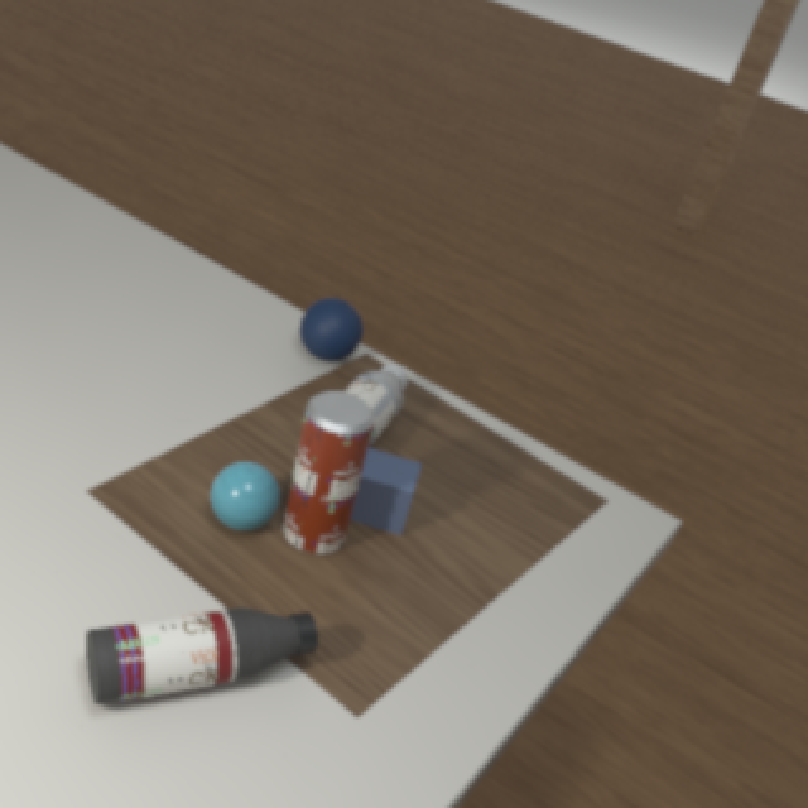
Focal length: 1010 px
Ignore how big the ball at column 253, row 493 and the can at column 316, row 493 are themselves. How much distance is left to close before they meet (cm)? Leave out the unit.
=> 0.8
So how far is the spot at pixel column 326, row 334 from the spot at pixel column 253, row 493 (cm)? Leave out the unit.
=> 27.2
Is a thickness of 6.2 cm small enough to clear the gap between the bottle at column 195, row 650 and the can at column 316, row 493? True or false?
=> true
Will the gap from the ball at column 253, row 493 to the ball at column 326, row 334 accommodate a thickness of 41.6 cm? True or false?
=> false
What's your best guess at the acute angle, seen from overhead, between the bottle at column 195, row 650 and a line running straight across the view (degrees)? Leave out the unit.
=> 24
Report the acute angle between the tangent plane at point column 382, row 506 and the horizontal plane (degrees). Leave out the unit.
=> 90
